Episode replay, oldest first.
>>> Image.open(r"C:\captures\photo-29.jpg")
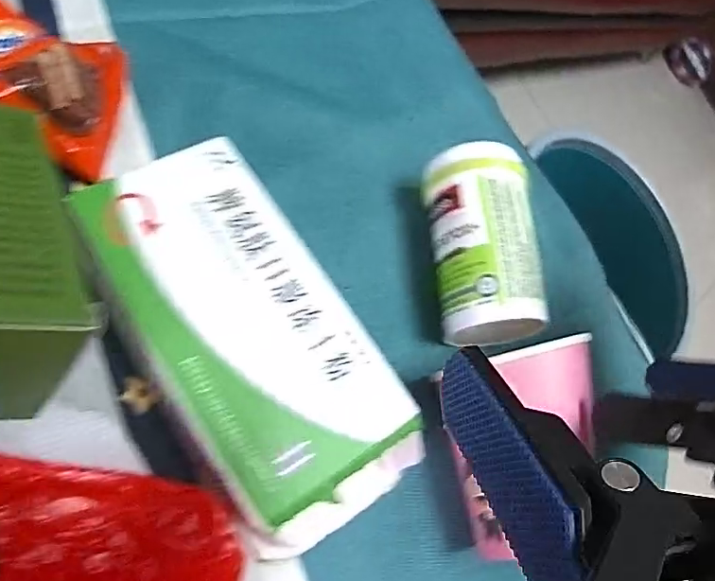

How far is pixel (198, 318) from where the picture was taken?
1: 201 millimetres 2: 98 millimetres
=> 1
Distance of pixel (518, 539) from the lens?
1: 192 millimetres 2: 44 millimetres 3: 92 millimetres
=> 3
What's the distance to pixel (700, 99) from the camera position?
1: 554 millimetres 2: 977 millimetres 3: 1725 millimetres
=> 3
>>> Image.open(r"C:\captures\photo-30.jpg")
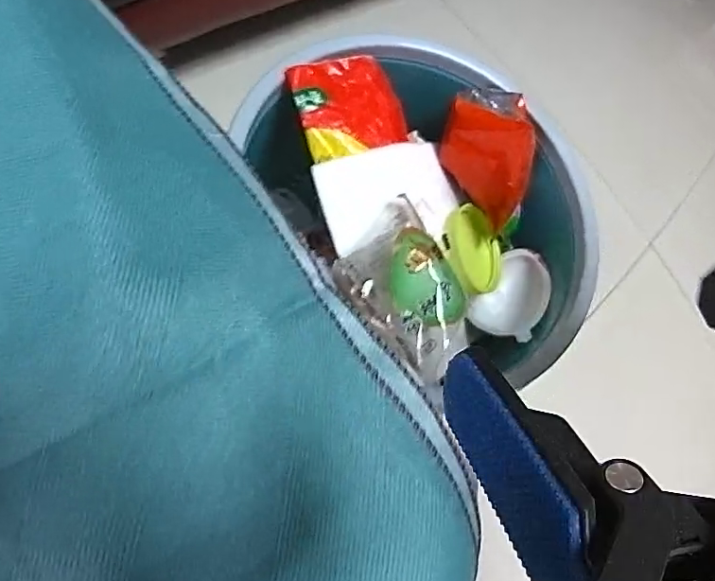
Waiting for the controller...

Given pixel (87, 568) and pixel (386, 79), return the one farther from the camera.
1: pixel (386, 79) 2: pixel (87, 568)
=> 1
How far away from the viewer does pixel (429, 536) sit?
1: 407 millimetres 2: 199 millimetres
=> 2
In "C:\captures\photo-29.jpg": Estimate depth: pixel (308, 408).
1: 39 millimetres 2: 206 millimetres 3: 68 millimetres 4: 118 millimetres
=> 2
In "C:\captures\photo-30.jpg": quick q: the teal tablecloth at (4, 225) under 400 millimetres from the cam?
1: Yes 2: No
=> 1
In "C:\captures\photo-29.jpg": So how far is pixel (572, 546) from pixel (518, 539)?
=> 16 millimetres
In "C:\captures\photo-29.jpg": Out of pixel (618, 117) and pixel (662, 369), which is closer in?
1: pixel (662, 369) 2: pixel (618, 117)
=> 1
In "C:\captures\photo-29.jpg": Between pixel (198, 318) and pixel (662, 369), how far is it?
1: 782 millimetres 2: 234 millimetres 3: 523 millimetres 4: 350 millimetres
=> 2
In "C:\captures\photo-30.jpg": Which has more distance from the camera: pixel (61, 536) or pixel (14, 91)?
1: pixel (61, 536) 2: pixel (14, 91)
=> 2
